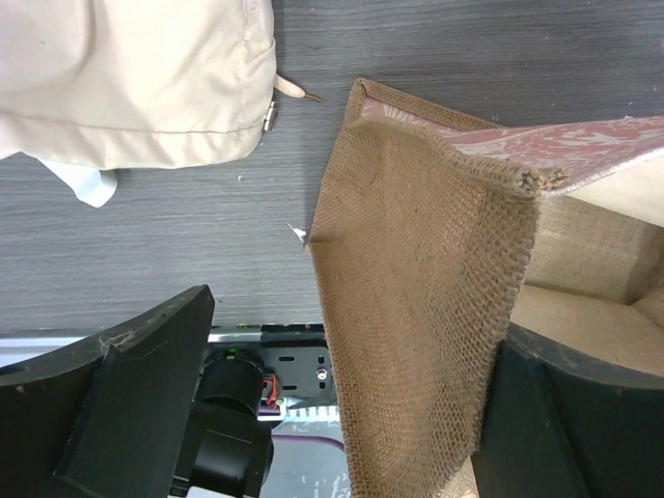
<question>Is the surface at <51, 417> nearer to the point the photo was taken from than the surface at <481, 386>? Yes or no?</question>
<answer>Yes.</answer>
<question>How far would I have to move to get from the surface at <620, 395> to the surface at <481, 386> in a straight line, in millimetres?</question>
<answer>About 48 millimeters.</answer>
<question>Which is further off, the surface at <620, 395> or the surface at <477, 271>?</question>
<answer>The surface at <477, 271>.</answer>
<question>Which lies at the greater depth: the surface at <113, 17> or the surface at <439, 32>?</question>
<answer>The surface at <439, 32>.</answer>
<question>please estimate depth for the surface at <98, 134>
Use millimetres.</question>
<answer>About 242 millimeters.</answer>
